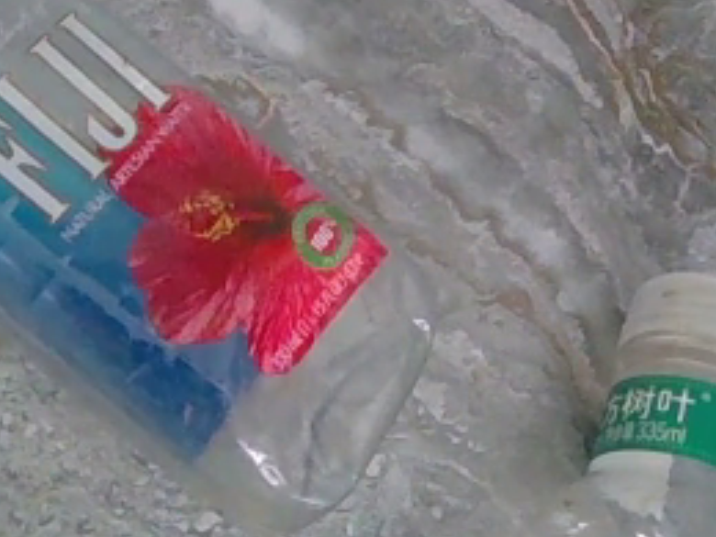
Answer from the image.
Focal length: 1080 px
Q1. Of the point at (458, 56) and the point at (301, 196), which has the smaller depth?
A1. The point at (301, 196).

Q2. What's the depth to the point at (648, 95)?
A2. 12.0 inches.

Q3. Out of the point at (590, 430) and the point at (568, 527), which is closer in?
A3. The point at (568, 527).

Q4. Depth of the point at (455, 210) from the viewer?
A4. 10.8 inches.

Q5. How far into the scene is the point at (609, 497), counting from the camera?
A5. 9.1 inches.

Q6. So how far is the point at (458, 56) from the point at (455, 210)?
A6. 1.7 inches.

